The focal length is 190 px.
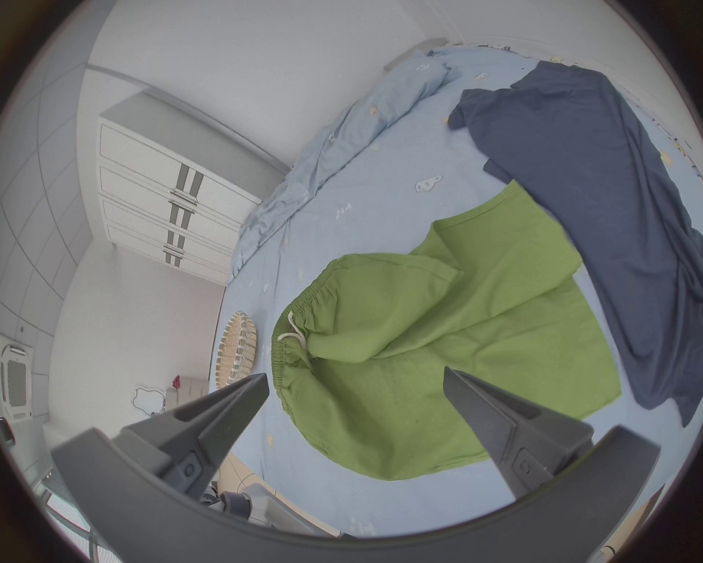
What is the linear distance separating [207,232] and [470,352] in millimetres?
1975

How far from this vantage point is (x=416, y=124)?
38.6 centimetres

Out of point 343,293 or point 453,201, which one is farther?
point 343,293

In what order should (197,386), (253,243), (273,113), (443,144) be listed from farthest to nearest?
(197,386), (273,113), (253,243), (443,144)

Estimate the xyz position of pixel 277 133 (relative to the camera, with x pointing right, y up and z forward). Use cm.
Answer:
(-59.6, 121.7, 125.9)

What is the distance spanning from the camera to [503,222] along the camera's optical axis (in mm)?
183

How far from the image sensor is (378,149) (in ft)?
1.53

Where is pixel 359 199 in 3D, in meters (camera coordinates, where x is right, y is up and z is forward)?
(0.022, 0.197, 0.435)

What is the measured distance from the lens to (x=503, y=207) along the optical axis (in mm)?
186

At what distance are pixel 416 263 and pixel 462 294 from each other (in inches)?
2.56

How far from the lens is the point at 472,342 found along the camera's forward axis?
181mm

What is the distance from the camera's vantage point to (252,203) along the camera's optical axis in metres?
1.29

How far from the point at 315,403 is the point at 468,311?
0.25 m

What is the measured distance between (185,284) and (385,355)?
274.3 centimetres

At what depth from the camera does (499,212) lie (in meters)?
0.19

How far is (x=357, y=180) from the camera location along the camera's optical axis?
0.47 m

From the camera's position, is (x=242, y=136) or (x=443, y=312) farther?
(x=242, y=136)

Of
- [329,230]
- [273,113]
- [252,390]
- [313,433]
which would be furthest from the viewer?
[273,113]

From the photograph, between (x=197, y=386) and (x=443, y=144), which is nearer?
(x=443, y=144)

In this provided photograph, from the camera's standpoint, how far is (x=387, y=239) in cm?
32.9

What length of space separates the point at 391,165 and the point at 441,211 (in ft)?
0.68

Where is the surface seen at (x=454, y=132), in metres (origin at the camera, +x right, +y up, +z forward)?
(0.211, 0.301, 0.292)

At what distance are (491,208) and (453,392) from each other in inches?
9.11
